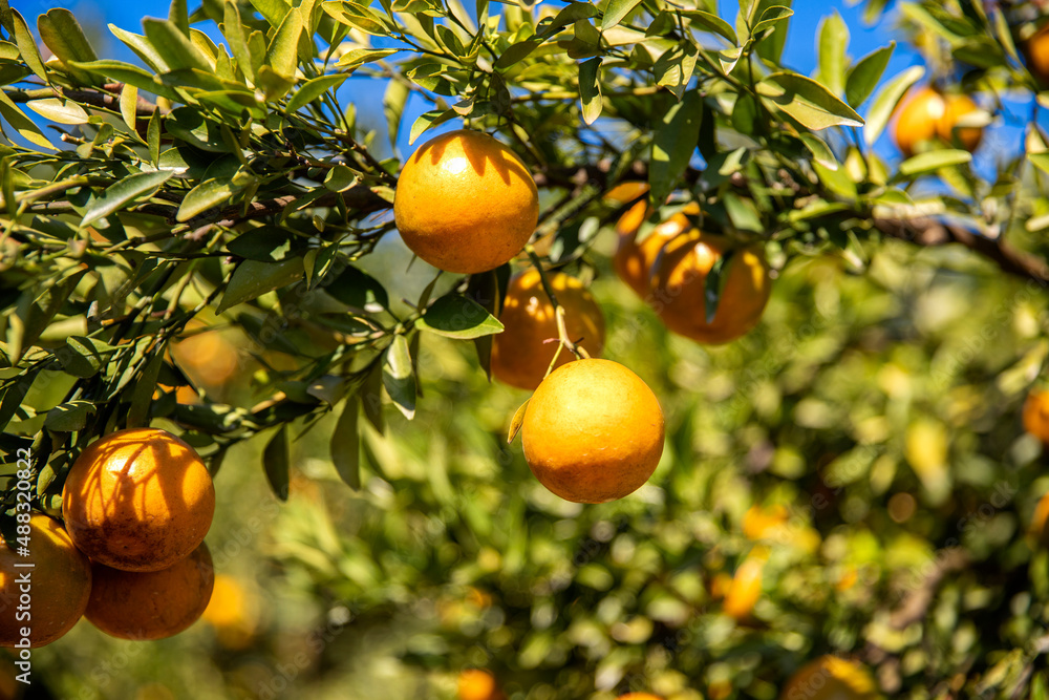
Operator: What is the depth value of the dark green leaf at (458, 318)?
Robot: About 48.3 centimetres from the camera.
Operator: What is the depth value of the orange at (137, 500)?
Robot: About 44.0 centimetres from the camera.
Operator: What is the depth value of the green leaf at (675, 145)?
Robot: About 51.0 centimetres from the camera.
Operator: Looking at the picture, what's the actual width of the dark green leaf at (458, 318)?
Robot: Probably around 2.1 centimetres.
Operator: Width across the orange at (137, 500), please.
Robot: It measures about 6.9 centimetres.
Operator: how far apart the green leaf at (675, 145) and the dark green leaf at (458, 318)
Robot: They're about 14.5 centimetres apart.
